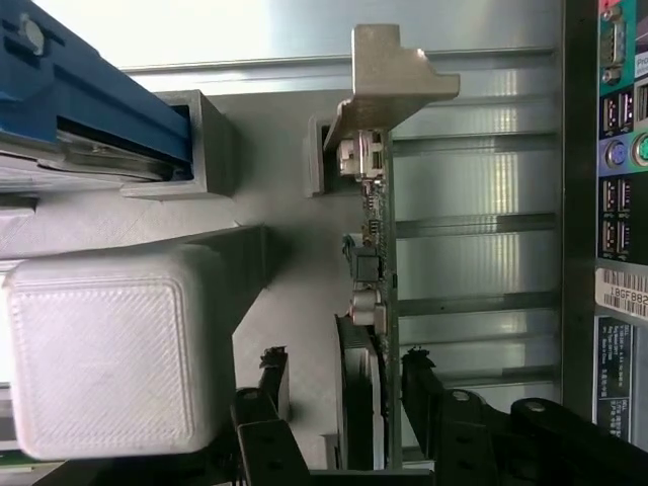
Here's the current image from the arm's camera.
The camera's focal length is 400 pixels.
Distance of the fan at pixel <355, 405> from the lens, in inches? Around 4.8 in.
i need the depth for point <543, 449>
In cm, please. Around 8.9 cm.
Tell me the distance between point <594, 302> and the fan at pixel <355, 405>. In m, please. Around 0.135 m.
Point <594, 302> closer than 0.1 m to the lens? No.
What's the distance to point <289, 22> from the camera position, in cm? Around 18.6 cm.
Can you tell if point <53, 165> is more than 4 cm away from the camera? Yes.
